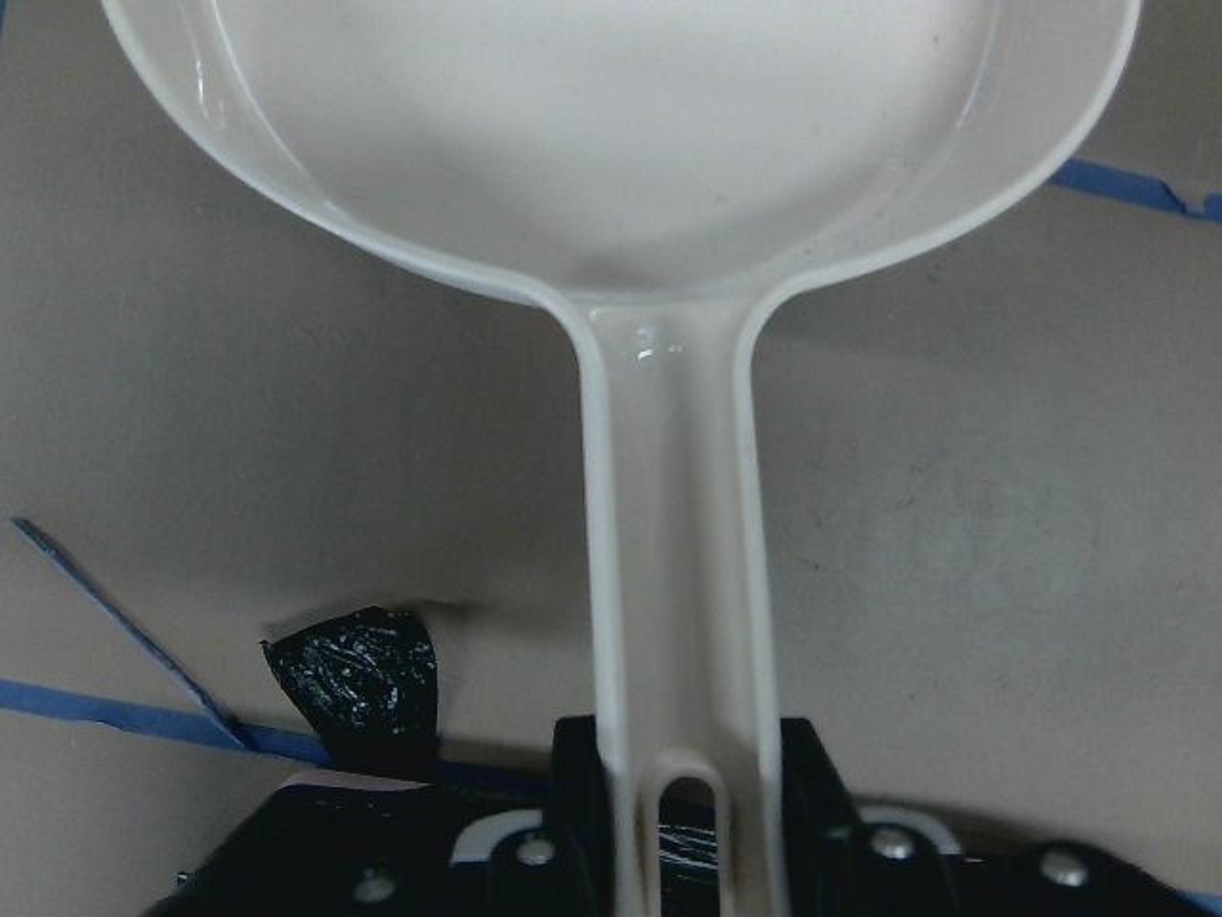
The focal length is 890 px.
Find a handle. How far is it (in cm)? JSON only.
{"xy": [684, 677], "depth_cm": 14.5}
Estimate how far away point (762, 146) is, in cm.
21.7
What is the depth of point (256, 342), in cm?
28.2
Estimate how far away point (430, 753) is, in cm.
28.8
